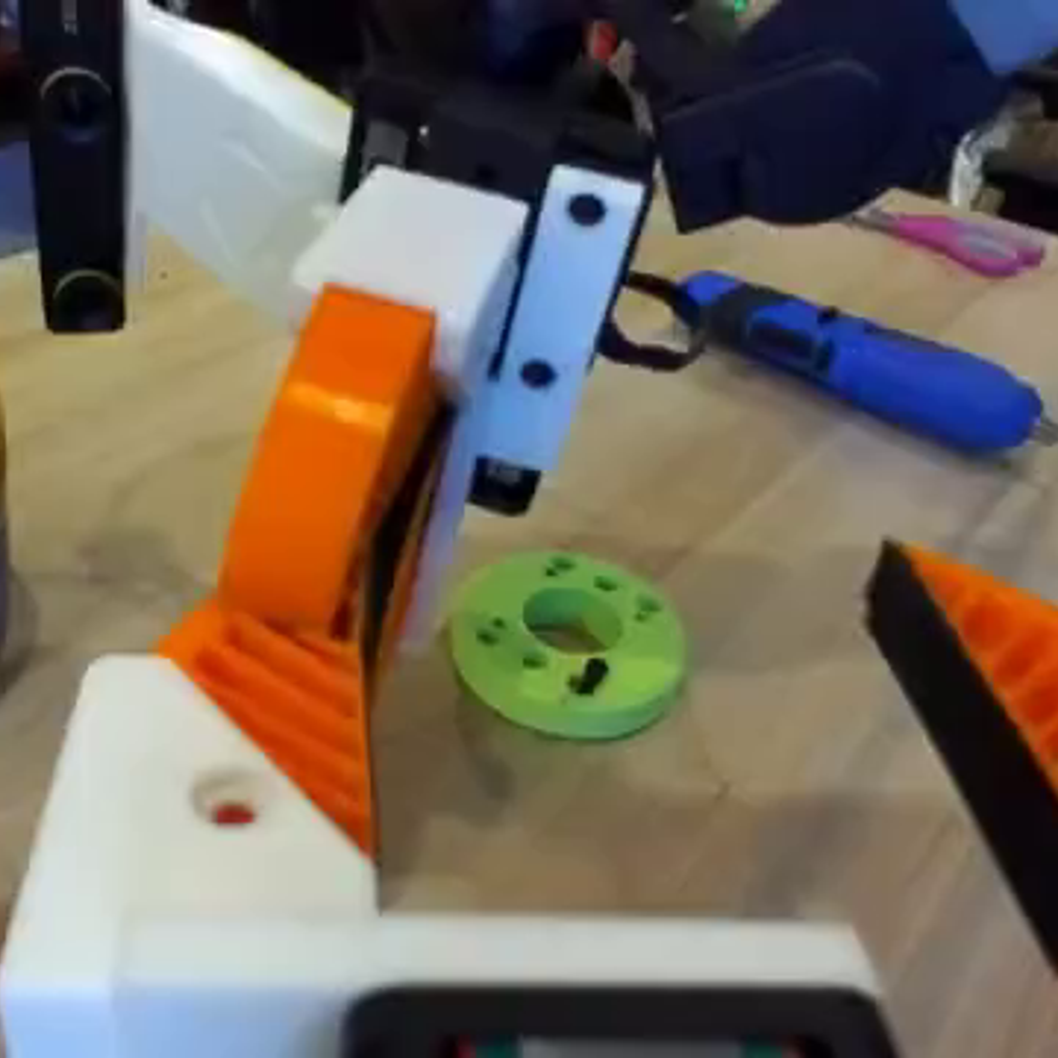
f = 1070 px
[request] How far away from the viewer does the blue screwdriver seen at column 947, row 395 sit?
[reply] 0.551 metres
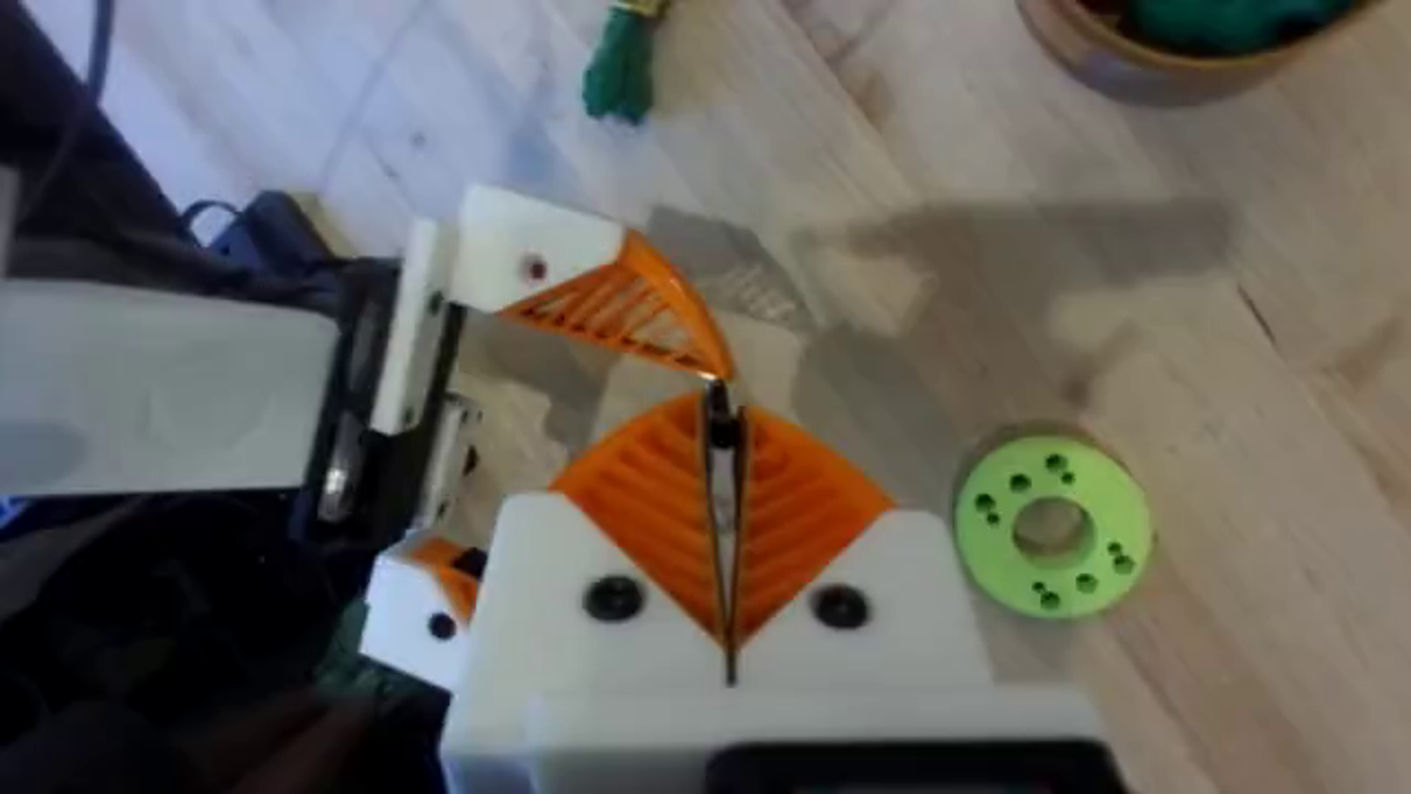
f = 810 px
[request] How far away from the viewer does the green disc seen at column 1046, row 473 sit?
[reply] 0.387 metres
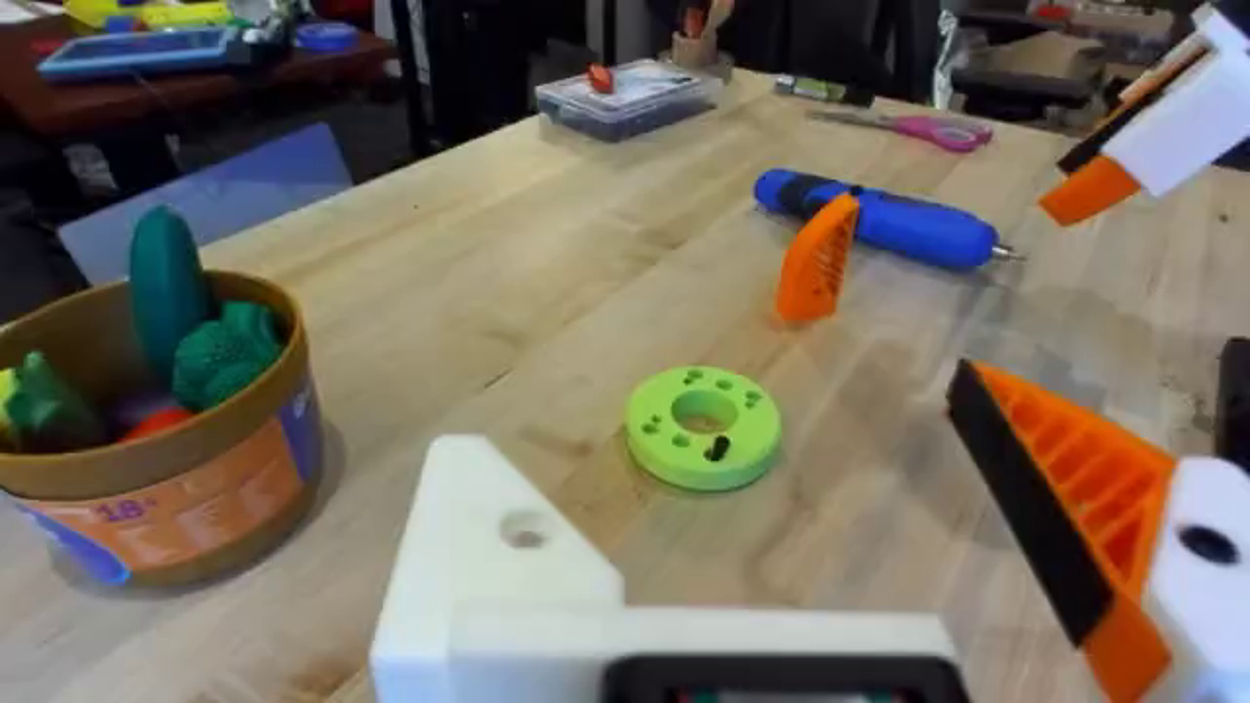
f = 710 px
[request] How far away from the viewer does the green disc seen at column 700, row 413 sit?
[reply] 0.427 metres
